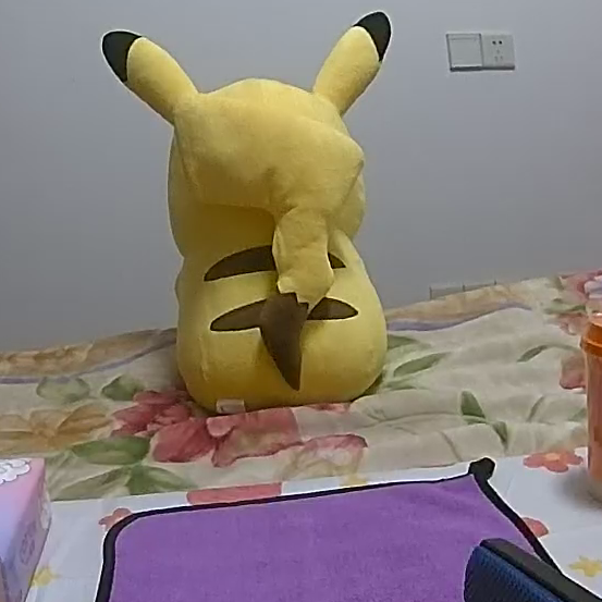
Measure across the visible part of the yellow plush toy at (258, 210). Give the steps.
True span ≈ 35.1 cm
Opposite edges: (249, 79), (272, 406)
Span in the image = √((272 - 249)² + (406 - 79)²) = 328 px
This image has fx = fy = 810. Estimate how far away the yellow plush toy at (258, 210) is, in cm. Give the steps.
Distance = focal length · true span / span in the image = 810 · 35.1 / 328 = 86.7 cm
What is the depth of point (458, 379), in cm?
87.0
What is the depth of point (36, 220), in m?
1.79
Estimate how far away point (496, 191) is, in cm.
183.0
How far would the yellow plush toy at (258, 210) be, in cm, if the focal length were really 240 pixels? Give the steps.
Distance = focal length · true span / span in the image = 240 · 35.1 / 328 = 25.7 cm
